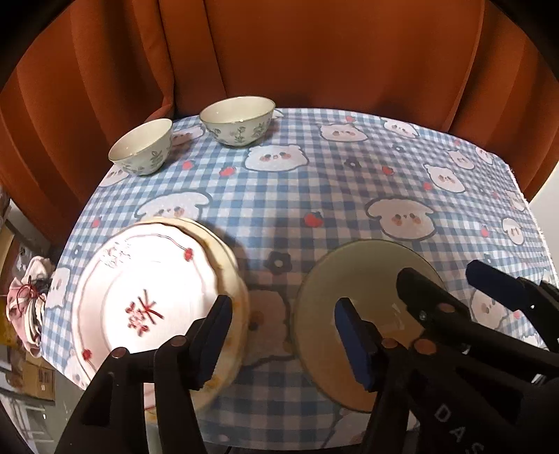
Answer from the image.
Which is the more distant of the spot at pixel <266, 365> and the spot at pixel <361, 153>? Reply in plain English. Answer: Looking at the spot at pixel <266, 365> and the spot at pixel <361, 153>, the one further back is the spot at pixel <361, 153>.
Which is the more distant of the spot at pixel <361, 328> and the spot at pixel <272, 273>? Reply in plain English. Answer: Looking at the spot at pixel <361, 328> and the spot at pixel <272, 273>, the one further back is the spot at pixel <272, 273>.
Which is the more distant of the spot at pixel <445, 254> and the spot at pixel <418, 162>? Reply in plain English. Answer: Looking at the spot at pixel <445, 254> and the spot at pixel <418, 162>, the one further back is the spot at pixel <418, 162>.
